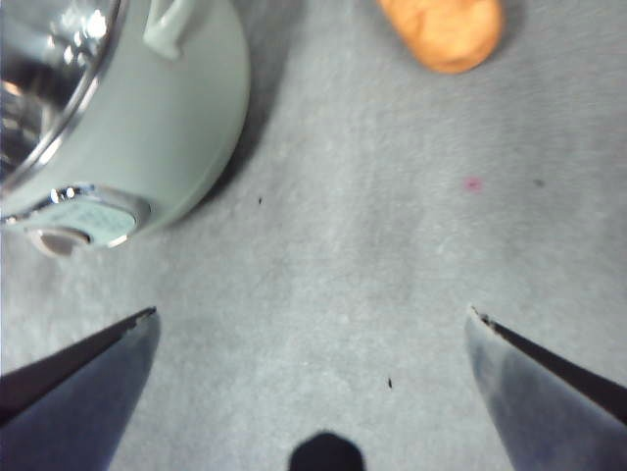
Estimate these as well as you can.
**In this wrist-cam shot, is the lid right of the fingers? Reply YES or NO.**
NO

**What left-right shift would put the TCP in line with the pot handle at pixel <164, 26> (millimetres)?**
left 90 mm

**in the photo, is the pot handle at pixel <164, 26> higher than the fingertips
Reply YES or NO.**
YES

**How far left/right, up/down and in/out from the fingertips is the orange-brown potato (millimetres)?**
right 75 mm, then up 87 mm, then forward 178 mm

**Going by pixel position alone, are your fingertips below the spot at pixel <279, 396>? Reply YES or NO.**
NO

